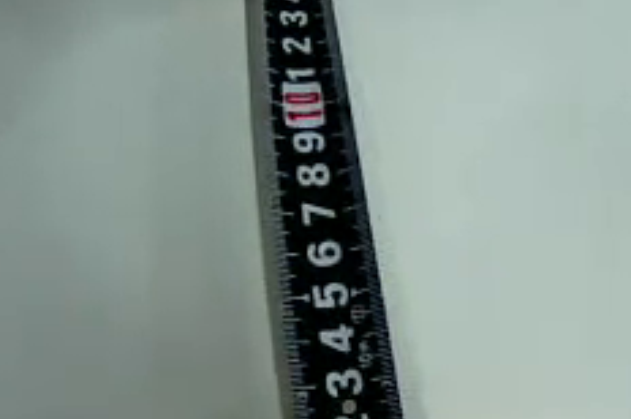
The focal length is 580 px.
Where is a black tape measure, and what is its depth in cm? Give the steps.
Position in the image: (335, 346)
Opposite edges: (268, 205), (363, 191)
Size in the image = sqrt((363 - 268)^2 + (205 - 191)^2) = 96 px
Physical size: about 2.2 cm
Distance = focal length * physical size / size in the image = 580 * 2.2 / 96 = 13.3 cm
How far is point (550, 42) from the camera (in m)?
0.168
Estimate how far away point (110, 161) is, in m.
0.155
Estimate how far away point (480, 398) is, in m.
0.133
